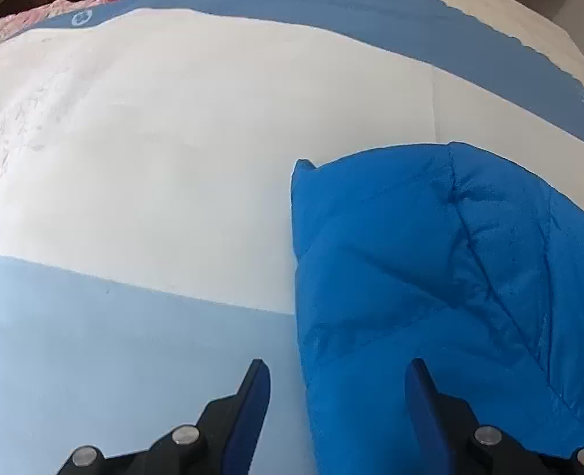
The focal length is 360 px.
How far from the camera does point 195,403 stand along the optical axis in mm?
195

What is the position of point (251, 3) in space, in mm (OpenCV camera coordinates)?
(-53, -261, 330)

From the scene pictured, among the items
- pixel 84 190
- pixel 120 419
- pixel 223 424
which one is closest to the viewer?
pixel 223 424

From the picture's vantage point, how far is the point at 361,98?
0.287 meters

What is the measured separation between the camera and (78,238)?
242 millimetres

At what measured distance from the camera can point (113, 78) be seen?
29.5 cm

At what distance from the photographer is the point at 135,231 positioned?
24.4 cm

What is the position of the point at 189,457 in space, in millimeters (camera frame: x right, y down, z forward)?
(-25, 49, 67)

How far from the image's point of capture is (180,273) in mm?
234

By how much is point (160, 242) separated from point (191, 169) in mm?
60

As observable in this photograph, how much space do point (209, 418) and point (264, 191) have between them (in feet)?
0.614

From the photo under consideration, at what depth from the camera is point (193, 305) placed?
0.732 ft

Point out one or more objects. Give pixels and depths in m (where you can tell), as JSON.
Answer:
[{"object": "bed", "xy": [105, 147], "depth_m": 0.268}, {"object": "blue padded jacket", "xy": [452, 297]}]

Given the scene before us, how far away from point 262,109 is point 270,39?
94 millimetres

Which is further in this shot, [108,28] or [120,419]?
[108,28]

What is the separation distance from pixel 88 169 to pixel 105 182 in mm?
25

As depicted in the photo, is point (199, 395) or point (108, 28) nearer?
point (199, 395)

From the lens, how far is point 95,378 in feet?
0.633
